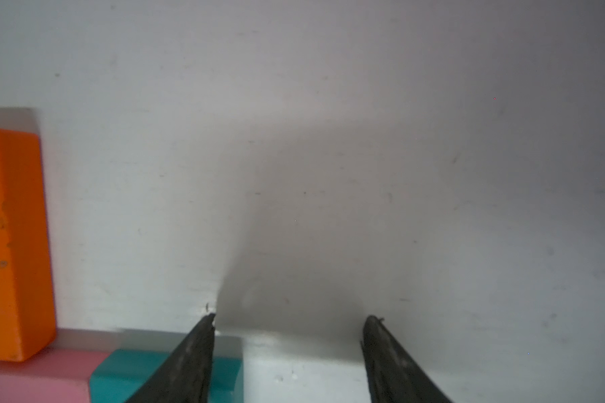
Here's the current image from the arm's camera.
Prompt: Find the left/right offset of the teal block @ (128, 367) relative to the tips of the gripper.
Options: left: 0.07 m | right: 0.07 m
Response: left: 0.07 m

Prompt: In the wrist view, how should the gripper be shifted to sit in line with the pink block @ (52, 376)?
Options: left: 0.10 m, down: 0.01 m | right: 0.10 m, down: 0.01 m
Response: left: 0.10 m, down: 0.01 m

Prompt: Depth reading at the pink block @ (52, 376)?
Options: 0.09 m | 0.15 m | 0.03 m | 0.05 m
Response: 0.09 m

